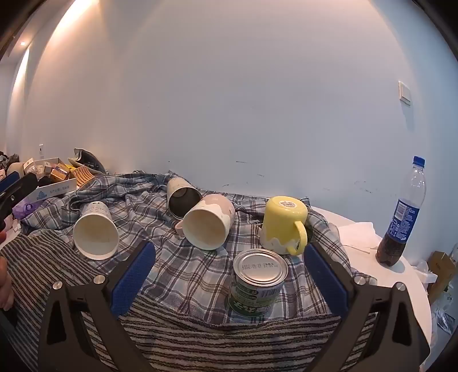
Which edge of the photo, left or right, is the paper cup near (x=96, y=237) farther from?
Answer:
Right
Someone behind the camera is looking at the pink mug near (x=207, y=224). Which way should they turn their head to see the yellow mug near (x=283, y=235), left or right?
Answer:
Right
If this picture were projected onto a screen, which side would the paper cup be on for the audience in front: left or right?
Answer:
Left
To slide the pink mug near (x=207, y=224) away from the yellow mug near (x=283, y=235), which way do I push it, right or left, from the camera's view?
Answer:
Left
